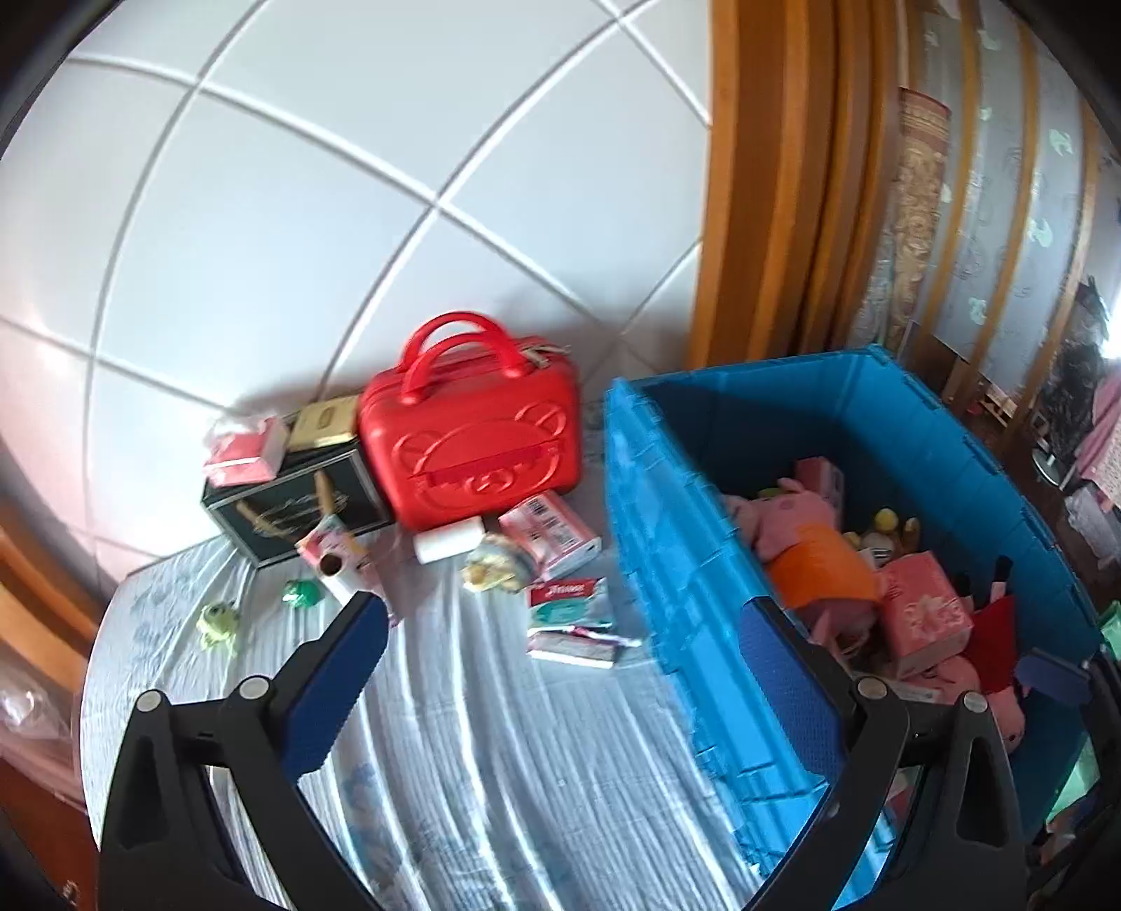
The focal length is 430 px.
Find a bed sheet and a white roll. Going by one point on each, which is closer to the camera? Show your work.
Bed sheet: at (488, 776), depth: about 40.3 cm
White roll: at (453, 539), depth: about 60.1 cm
Compare the depths: 40.3 < 60.1
Closer: bed sheet
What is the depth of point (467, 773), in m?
0.41
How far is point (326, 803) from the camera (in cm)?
35.7
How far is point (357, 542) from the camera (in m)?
0.59
